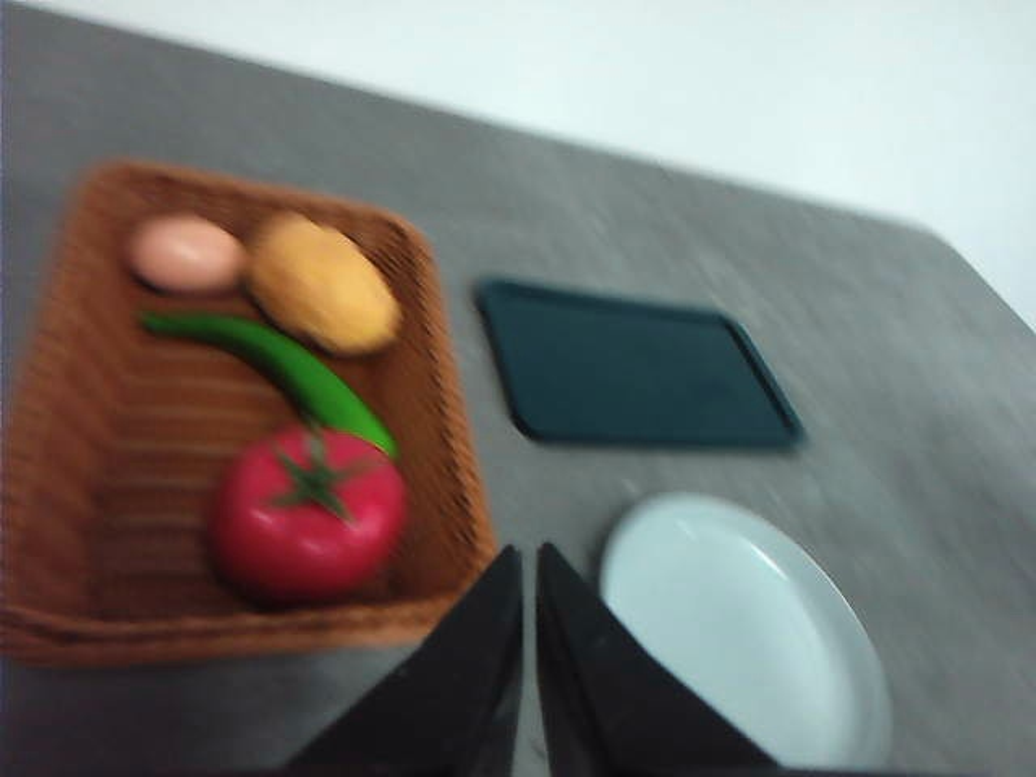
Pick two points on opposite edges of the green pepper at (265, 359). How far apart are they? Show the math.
Actual size ≈ 13.0 cm
Edge pixels: (178, 312), (383, 424)
Size in pixels = √((383 − 178)² + (424 − 312)²) = 234 px
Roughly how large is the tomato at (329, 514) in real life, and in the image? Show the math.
Actual size ≈ 7.7 cm
Edge pixels: (212, 514), (403, 514)
Size in pixels = 403 − 212 = 191 px
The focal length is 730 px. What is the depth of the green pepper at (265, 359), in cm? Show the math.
Distance = focal length × actual size ÷ size in pixels = 730 × 13.0 ÷ 234 = 40.6 cm
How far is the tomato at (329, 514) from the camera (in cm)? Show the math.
Distance = focal length × actual size ÷ size in pixels = 730 × 7.7 ÷ 191 = 29.4 cm
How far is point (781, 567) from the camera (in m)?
0.491
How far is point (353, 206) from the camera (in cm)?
46.5
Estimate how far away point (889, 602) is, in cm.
52.7
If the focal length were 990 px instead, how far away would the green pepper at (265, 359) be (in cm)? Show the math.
Distance = focal length × actual size ÷ size in pixels = 990 × 13.0 ÷ 234 = 55.0 cm
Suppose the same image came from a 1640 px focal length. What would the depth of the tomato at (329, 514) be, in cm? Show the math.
Distance = focal length × actual size ÷ size in pixels = 1640 × 7.7 ÷ 191 = 66.1 cm
